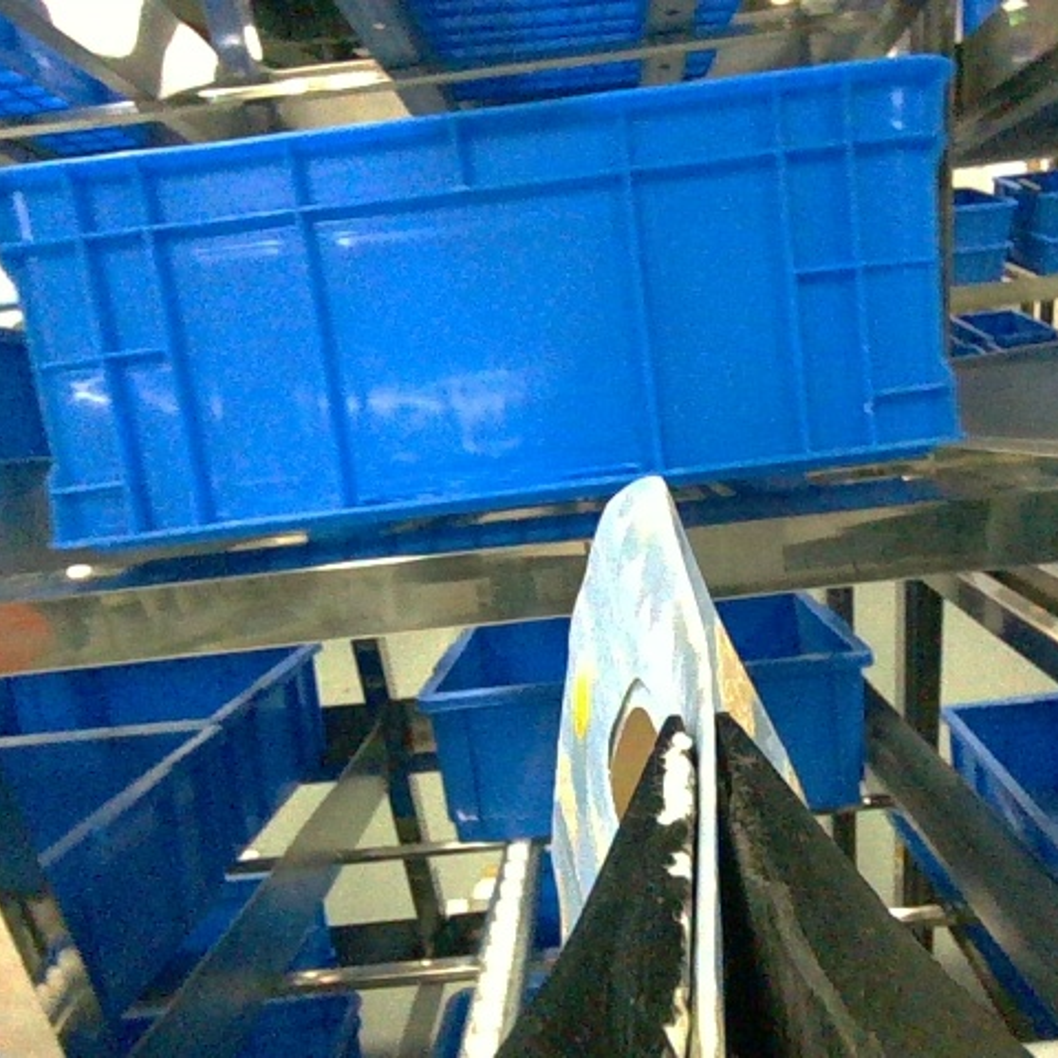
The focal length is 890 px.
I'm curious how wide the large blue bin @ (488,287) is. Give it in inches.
6.4 inches or so.

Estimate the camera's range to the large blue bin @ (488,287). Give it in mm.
Estimated at 369 millimetres.

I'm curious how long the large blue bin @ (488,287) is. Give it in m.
It's about 0.390 metres long.

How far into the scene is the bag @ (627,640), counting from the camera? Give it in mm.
I'd say 143 millimetres.

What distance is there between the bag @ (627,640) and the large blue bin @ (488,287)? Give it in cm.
About 26.2 centimetres.

